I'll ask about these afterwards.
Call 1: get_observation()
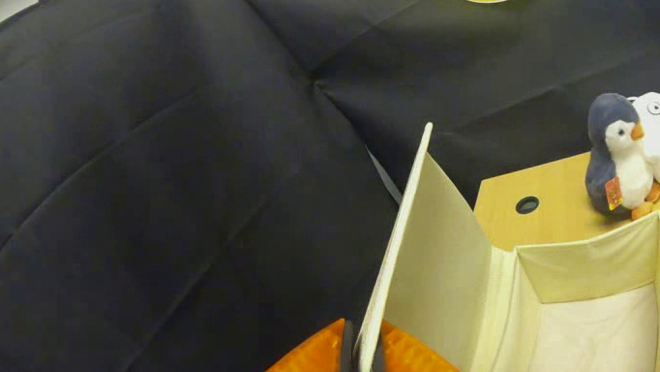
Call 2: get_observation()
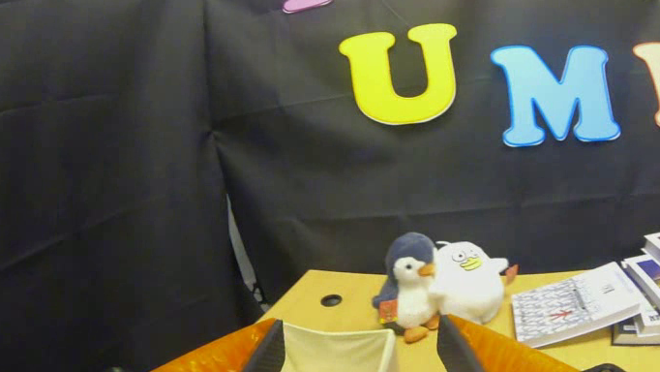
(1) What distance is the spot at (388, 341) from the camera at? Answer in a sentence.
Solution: That's 34.8 cm.
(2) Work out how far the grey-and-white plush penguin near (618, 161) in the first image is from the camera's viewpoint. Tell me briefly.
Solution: Roughly 33.4 cm.
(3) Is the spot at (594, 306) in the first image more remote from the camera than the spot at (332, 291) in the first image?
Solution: No
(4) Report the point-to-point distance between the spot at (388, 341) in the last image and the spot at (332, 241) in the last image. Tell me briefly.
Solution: About 64.7 cm.
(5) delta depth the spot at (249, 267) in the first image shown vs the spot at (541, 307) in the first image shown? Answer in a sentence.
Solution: The gap is 32.2 cm.
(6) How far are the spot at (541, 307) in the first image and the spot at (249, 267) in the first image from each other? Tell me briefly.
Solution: Estimated: 58.2 cm.
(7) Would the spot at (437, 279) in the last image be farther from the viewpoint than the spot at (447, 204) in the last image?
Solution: No
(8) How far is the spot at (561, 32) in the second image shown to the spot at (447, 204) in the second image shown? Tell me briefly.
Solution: Roughly 66.5 cm.
